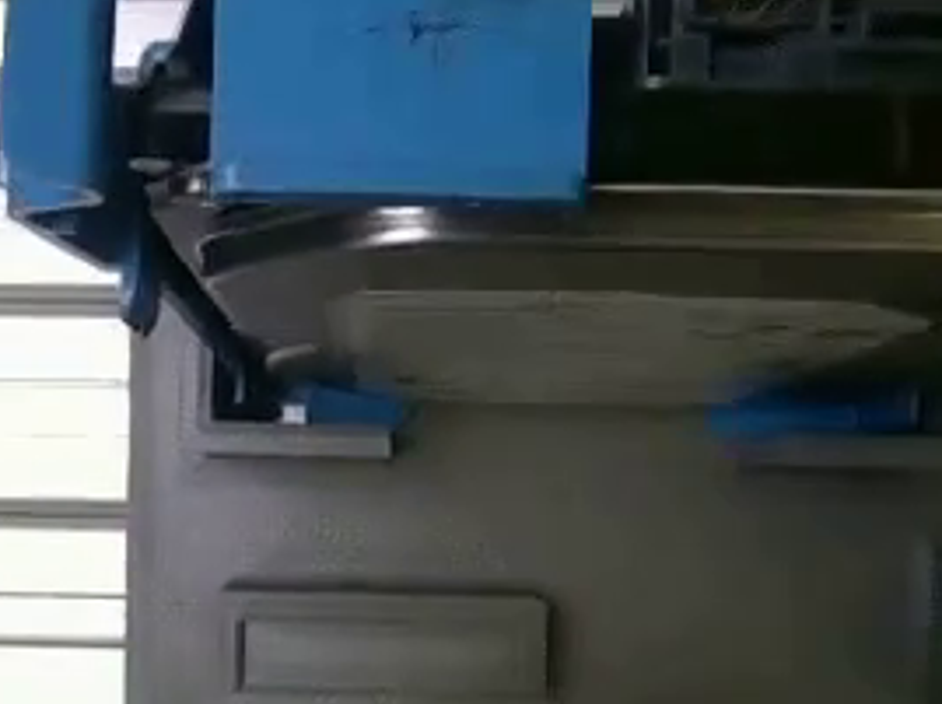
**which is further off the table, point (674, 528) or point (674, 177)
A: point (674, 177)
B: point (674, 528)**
A

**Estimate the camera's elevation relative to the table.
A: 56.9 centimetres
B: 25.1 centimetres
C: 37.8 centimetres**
B

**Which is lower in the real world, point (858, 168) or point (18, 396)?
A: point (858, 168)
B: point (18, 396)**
B

